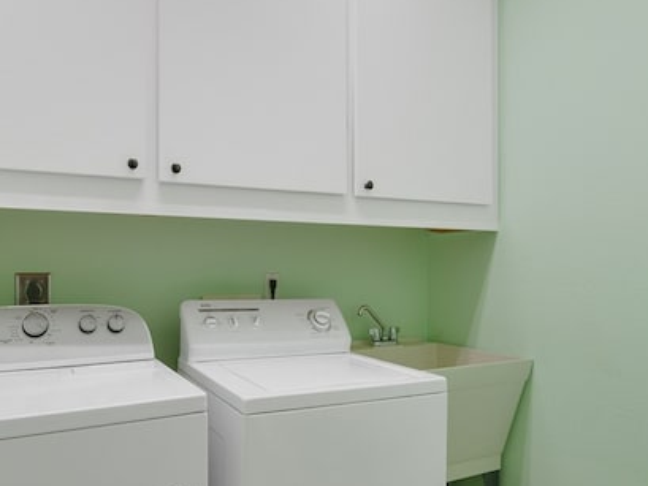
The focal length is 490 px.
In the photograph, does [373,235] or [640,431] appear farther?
[373,235]

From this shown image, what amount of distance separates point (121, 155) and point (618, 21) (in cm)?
157

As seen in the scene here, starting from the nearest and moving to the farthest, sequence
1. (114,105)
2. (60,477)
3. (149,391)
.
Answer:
(60,477) < (149,391) < (114,105)

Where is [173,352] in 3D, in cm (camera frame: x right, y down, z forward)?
(-56, 40, 172)

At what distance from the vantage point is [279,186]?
1522mm

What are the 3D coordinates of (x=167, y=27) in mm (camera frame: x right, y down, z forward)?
(-444, -602, 1366)

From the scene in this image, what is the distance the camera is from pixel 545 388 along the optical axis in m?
1.83

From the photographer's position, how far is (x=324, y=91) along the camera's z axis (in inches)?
64.1

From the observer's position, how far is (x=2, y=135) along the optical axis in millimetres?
1139

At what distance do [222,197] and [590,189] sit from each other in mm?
1207

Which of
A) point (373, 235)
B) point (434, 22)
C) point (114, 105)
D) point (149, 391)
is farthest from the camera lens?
point (373, 235)

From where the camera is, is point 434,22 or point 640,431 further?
point 434,22

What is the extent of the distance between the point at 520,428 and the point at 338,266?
94 cm

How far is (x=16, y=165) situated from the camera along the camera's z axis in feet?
3.78

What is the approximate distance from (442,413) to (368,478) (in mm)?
279

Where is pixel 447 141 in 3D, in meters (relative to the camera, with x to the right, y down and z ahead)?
(0.44, -0.37, 1.89)

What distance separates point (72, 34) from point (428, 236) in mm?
1711

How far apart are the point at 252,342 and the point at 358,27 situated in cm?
112

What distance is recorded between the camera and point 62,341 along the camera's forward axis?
1315 millimetres

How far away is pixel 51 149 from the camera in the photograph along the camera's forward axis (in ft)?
3.92

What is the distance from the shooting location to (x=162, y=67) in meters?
1.35

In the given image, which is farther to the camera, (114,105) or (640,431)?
(640,431)

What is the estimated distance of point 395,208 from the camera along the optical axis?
177 cm
